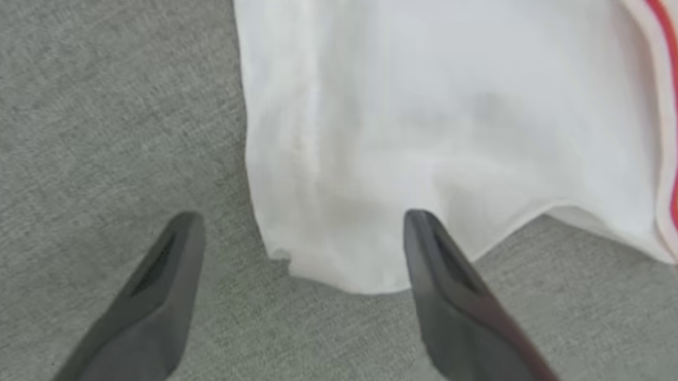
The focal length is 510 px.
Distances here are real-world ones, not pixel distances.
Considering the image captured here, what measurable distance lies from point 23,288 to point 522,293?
0.143 meters

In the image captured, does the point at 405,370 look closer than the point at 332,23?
No

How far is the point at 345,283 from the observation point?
0.139 metres

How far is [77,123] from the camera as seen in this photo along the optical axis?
0.382 ft

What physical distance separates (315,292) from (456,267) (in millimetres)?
59

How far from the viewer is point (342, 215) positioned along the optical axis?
13.3cm

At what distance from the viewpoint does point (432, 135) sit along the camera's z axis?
0.428 feet

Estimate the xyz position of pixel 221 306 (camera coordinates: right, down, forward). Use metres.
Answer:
(-0.033, 0.033, 0.137)

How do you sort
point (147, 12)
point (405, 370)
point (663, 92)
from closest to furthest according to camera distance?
point (147, 12), point (663, 92), point (405, 370)

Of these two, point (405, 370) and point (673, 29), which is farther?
point (405, 370)

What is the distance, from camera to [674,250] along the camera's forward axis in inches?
5.84

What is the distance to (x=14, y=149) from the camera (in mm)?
115

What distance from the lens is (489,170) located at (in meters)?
0.137

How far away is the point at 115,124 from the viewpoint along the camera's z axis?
118 millimetres

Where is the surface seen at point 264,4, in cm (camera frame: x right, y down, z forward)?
(-1.7, -4.4, 11.7)

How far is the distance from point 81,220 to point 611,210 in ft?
0.462

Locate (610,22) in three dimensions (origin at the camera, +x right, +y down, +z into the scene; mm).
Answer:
(67, -42, 131)

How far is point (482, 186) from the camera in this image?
0.456 ft

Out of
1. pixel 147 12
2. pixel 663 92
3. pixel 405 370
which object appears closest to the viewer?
pixel 147 12

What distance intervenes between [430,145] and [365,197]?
0.070 feet

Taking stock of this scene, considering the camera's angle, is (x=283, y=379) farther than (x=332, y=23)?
Yes

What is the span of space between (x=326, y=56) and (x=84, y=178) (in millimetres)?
68

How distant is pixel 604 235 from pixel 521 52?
65 millimetres
